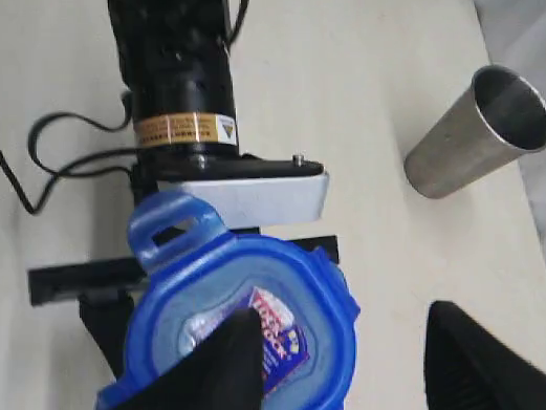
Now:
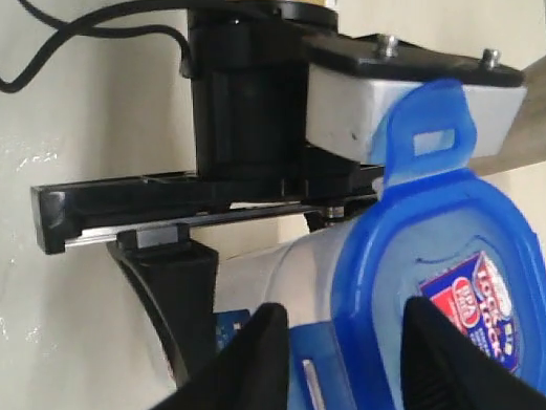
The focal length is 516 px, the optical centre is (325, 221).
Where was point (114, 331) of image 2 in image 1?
hidden
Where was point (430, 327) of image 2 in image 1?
on the gripper
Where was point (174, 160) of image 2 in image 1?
hidden
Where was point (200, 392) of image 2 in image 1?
on the gripper
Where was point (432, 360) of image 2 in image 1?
on the gripper
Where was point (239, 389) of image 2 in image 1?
on the gripper
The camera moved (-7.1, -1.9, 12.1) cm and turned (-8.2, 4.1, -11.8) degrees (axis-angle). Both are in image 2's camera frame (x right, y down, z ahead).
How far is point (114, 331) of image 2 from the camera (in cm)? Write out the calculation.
In image 1: hidden, so can't triangulate
Estimated depth ≈ 22.3 cm
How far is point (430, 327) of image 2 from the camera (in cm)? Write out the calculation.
In image 1: it moves with the camera, so can't triangulate
Estimated depth ≈ 9.9 cm
